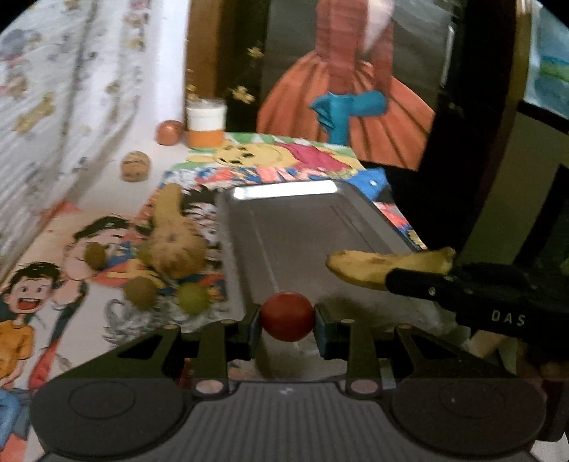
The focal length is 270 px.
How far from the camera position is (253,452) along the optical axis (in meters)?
0.04

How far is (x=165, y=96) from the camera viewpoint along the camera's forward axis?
52.7 cm

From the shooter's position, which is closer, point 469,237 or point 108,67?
point 108,67

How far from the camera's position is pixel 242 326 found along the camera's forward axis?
0.348ft

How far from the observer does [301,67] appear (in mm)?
675

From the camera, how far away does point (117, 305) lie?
0.611 feet

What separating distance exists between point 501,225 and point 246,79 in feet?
3.06

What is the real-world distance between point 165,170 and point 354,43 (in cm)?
67.2

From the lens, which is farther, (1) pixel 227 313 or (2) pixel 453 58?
(2) pixel 453 58

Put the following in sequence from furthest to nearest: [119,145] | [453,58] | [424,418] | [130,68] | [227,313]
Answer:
[453,58]
[119,145]
[130,68]
[227,313]
[424,418]

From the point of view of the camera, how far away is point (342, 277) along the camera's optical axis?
0.22 m

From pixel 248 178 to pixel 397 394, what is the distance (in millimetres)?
382

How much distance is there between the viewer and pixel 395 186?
923 mm

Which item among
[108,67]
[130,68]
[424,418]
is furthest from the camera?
[130,68]

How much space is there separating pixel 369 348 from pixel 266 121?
839mm

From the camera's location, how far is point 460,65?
61.0cm

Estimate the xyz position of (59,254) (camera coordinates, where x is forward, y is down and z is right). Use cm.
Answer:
(22.2, 1.1, -26.5)

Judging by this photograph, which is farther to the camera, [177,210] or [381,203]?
[381,203]

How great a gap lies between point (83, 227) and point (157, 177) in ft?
0.55

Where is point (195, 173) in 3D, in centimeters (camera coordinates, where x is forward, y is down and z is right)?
(39.8, -11.6, -14.8)

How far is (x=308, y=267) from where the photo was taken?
0.26 m

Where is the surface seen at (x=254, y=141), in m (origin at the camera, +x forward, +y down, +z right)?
(0.571, -0.237, -0.073)

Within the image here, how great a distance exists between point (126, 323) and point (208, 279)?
0.09 metres
